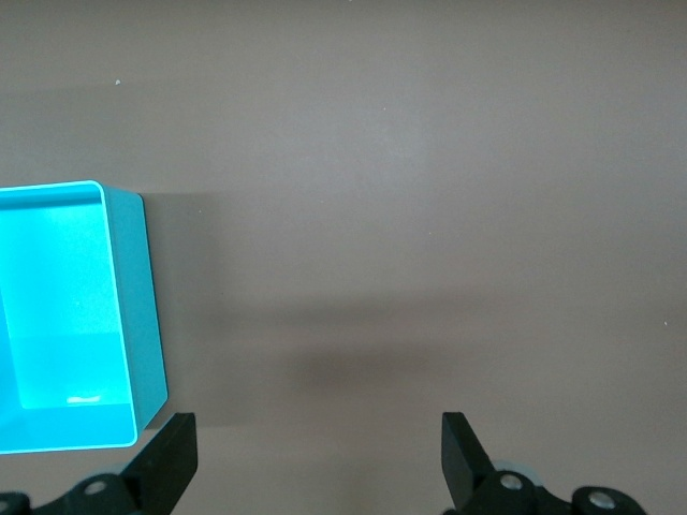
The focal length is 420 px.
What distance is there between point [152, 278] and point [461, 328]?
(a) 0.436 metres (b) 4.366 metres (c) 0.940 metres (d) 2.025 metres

(a)

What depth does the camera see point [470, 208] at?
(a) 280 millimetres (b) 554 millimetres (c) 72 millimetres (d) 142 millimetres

(b)

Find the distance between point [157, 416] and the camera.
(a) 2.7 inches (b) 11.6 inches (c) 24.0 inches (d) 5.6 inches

(c)

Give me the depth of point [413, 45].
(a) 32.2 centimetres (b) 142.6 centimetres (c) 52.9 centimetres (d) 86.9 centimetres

(c)

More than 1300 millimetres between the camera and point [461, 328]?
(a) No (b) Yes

(a)

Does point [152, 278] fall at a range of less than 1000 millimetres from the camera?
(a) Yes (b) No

(a)

